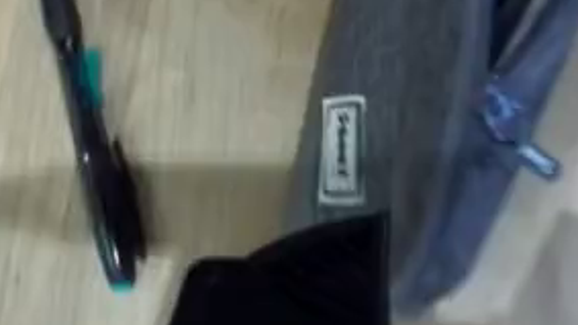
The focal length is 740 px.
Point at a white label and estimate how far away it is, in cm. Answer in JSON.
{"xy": [344, 107], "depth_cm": 25.3}
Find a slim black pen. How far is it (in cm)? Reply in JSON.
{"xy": [103, 166], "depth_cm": 27.2}
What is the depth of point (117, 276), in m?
0.268
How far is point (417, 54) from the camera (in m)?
0.226
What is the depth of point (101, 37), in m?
0.282
